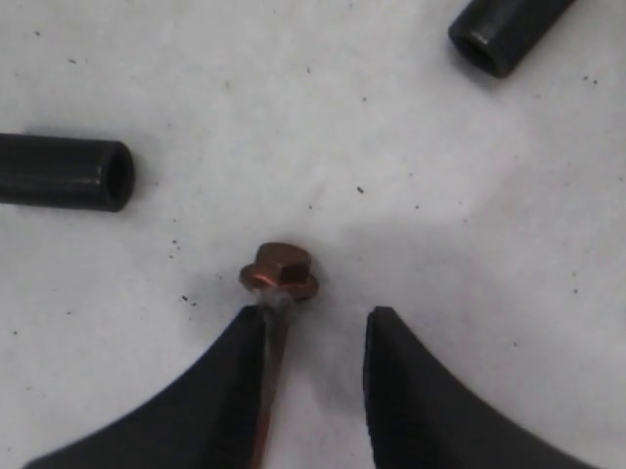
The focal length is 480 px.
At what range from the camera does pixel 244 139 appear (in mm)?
119

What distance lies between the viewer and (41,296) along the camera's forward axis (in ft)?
0.430

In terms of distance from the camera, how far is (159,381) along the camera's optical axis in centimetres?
13.3

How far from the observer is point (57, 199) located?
111mm

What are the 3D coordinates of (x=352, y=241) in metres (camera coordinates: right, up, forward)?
(0.008, -0.007, 0.122)

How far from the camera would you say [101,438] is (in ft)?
0.215

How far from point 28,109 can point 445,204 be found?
0.353 feet

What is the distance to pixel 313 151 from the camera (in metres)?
0.118

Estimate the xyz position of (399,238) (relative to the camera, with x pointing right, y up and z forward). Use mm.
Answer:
(20, -6, 120)

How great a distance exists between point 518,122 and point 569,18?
0.081 ft

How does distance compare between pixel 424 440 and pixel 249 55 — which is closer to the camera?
pixel 424 440

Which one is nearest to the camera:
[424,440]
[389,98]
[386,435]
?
[424,440]

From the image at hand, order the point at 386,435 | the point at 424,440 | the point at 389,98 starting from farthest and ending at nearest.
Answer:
the point at 389,98
the point at 386,435
the point at 424,440

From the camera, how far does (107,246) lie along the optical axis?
12.7 cm

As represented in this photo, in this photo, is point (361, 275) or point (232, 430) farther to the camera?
point (361, 275)

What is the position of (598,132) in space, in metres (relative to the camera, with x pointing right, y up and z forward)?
(0.064, 0.019, 0.112)

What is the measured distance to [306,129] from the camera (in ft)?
0.384

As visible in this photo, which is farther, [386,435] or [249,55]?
[249,55]

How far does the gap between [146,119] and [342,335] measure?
2.96 inches

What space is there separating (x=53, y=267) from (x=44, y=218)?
0.014m

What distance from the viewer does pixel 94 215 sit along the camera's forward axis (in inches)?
4.95

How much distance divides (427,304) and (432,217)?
2.3cm
